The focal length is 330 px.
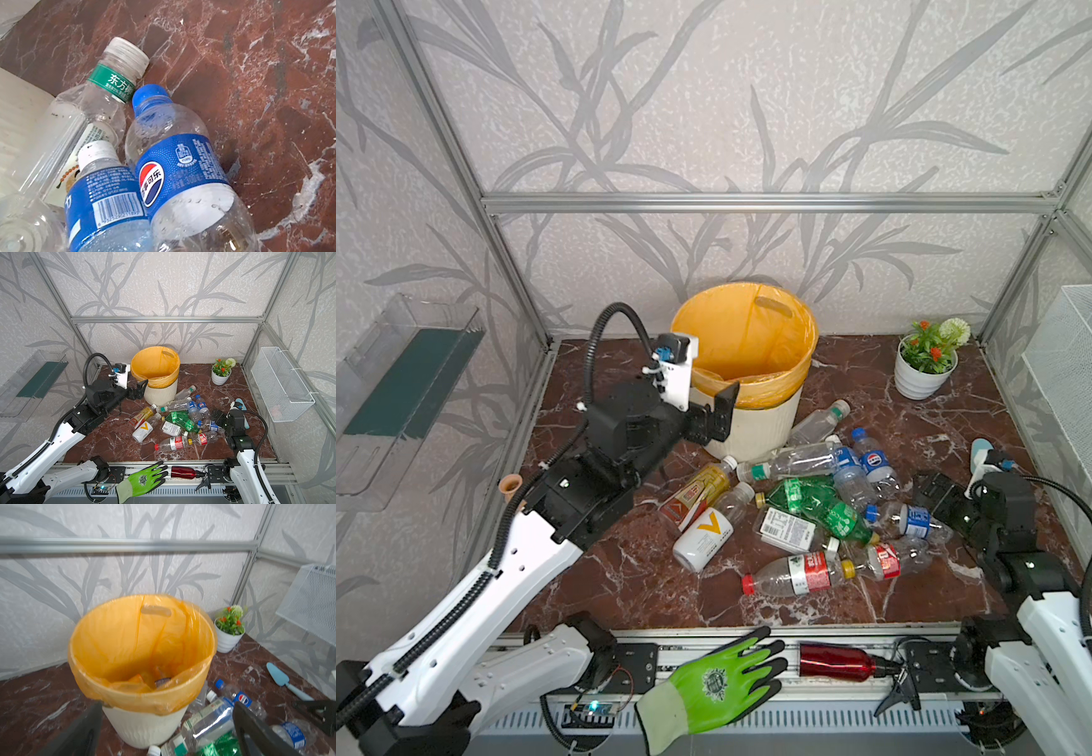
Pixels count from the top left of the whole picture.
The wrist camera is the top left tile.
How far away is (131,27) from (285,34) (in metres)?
0.200

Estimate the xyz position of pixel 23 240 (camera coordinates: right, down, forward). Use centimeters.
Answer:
(-8.8, 6.9, 24.1)

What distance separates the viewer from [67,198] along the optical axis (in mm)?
262

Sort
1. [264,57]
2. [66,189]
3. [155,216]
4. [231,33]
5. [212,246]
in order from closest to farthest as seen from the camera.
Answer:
1. [212,246]
2. [155,216]
3. [264,57]
4. [231,33]
5. [66,189]

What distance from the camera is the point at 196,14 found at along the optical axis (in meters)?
0.333

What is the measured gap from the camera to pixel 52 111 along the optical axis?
32.7 cm

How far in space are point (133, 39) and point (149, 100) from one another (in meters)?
0.138

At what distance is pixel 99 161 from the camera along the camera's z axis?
287mm

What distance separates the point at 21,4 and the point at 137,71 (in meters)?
0.383

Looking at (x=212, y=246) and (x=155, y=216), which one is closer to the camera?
(x=212, y=246)

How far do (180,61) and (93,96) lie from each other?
0.273 feet

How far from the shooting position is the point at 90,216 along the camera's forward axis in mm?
238

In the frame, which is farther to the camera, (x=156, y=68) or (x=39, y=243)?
(x=156, y=68)

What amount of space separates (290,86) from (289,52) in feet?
0.094

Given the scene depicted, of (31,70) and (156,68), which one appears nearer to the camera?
(156,68)

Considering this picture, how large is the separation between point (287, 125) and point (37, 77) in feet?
1.266

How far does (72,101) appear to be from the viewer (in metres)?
0.319

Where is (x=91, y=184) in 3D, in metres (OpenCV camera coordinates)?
(-0.050, 0.038, 0.252)

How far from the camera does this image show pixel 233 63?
0.920ft

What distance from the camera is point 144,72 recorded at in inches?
13.83

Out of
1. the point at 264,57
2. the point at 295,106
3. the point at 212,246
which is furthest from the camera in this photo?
the point at 264,57

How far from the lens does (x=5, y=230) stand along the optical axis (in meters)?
0.241

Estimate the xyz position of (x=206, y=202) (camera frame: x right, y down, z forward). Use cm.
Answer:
(2.3, 4.1, 19.1)
